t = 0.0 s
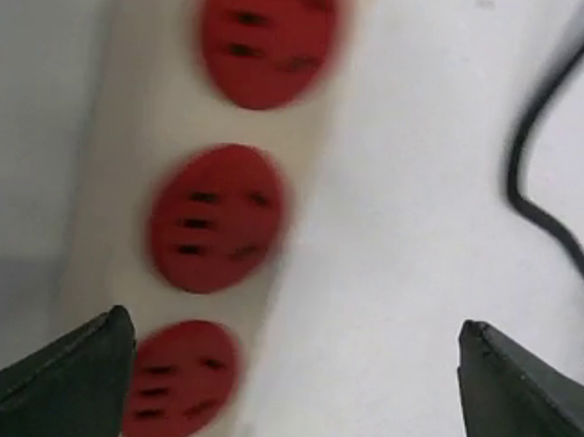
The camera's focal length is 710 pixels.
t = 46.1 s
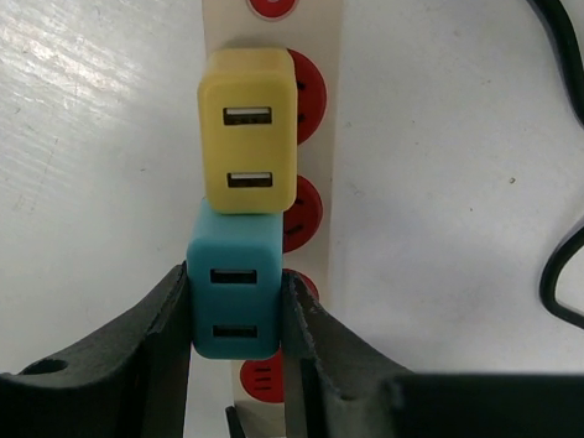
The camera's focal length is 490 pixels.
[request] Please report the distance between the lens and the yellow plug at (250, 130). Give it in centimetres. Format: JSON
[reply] {"value_cm": 12.7}
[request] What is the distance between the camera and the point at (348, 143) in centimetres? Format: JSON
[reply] {"value_cm": 21.5}
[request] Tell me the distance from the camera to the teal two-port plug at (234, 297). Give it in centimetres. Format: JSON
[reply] {"value_cm": 13.1}
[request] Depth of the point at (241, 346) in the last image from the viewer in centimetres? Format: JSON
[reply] {"value_cm": 13.6}
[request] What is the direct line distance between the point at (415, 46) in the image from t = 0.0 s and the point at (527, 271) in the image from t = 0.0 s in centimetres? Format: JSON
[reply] {"value_cm": 14.9}
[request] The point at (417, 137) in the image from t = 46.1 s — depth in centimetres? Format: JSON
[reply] {"value_cm": 21.9}
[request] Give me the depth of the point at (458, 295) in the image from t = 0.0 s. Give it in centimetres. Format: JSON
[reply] {"value_cm": 29.6}
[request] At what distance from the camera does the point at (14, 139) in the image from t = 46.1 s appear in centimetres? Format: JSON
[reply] {"value_cm": 19.1}
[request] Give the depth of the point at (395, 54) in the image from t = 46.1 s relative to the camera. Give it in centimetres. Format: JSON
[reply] {"value_cm": 20.0}
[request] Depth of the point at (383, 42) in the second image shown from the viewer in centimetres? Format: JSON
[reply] {"value_cm": 19.7}
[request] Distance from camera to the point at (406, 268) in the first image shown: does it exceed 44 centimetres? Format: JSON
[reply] {"value": false}
